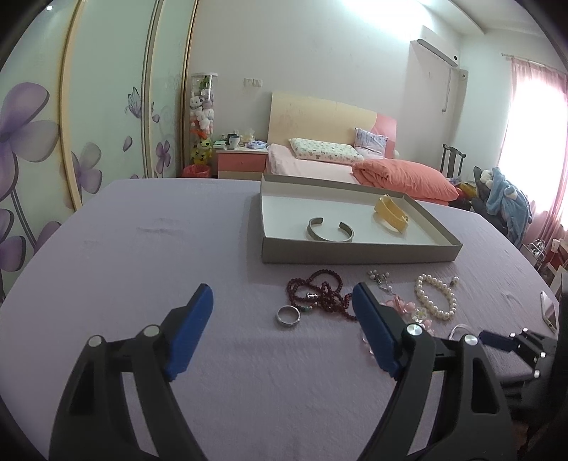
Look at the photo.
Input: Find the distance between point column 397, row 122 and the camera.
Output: 2163 millimeters
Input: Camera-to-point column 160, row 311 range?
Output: 166 millimeters
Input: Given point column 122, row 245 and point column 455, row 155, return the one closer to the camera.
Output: point column 122, row 245
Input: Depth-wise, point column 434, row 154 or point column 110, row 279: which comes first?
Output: point column 110, row 279
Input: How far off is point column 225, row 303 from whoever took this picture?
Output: 190 millimeters
